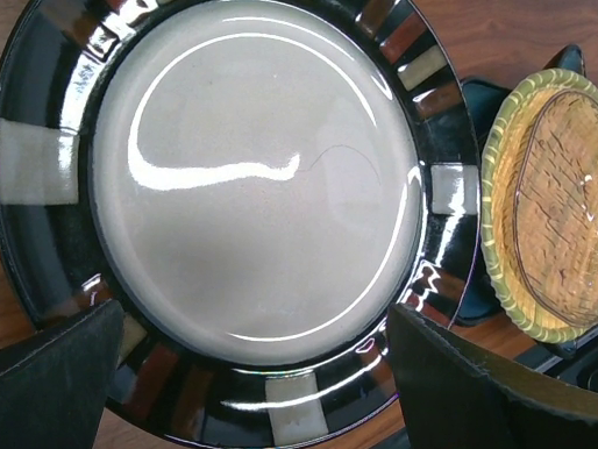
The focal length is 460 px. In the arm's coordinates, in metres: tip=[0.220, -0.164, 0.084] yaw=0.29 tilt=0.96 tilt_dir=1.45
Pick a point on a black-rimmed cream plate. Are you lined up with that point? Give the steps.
Black-rimmed cream plate: pixel (233, 151)
Spot straight below the gripper: (206, 296)
Error right in the picture ≈ 0.013 m
Error up in the picture ≈ 0.061 m
Picture right, in the arm's axes = (cos(yaw), sin(yaw)) = (cos(0.29), sin(0.29)) = (0.958, 0.286)
Picture up, in the arm's axes = (-sin(yaw), cos(yaw)) = (-0.286, 0.958)
Move = error right * picture right + error up * picture up = 0.013 * (0.958, 0.286) + 0.061 * (-0.286, 0.958) = (-0.005, 0.062) m
New position = tip + move = (0.220, -0.164) + (-0.005, 0.062) = (0.215, -0.102) m
Length of the move = sqrt((-0.005)^2 + 0.062^2) = 0.062 m
Lined up (within 0.02 m)? 0.062 >= 0.02, so no
